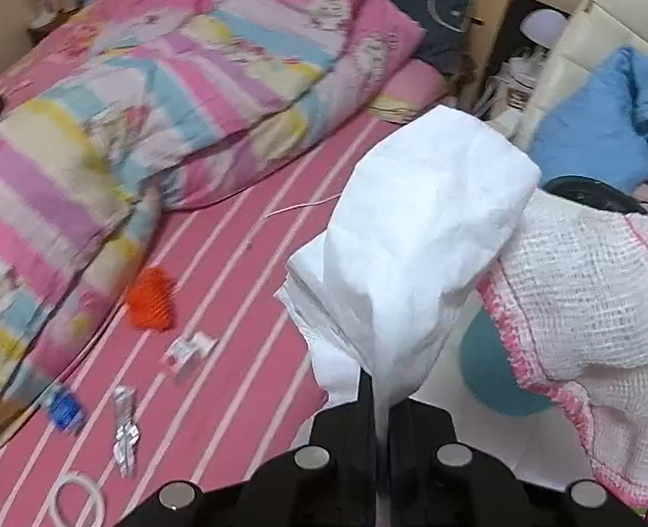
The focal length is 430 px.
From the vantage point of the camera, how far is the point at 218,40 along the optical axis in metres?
0.84

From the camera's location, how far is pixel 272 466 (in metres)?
0.08

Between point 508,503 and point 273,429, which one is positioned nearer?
point 508,503

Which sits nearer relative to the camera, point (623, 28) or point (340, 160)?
point (623, 28)

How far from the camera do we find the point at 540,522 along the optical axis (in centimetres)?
5.9

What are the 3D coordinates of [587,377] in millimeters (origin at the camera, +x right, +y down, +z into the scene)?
(85, 38, 118)

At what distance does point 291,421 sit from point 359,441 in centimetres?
55.3

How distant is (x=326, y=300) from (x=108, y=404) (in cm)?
63.9

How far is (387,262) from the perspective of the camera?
0.297 ft

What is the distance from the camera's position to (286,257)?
750mm

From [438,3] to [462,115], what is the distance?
103.9 cm

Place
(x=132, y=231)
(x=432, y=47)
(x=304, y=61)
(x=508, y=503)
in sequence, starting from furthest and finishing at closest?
(x=432, y=47), (x=304, y=61), (x=132, y=231), (x=508, y=503)

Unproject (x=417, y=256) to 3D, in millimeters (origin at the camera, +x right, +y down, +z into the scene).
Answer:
(19, -1, 88)

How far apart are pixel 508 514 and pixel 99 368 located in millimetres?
712

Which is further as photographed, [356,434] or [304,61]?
[304,61]

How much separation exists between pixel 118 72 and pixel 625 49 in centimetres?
88.8

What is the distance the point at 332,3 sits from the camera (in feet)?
2.73

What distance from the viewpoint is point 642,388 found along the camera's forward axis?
0.11m

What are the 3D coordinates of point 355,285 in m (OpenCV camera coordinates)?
(0.007, 0.005, 0.093)

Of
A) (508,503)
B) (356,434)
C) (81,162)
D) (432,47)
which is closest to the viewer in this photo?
(508,503)

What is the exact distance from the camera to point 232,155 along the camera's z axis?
77.0 centimetres

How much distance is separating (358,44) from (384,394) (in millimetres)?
939

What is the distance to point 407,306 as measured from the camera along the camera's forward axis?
8.7 centimetres
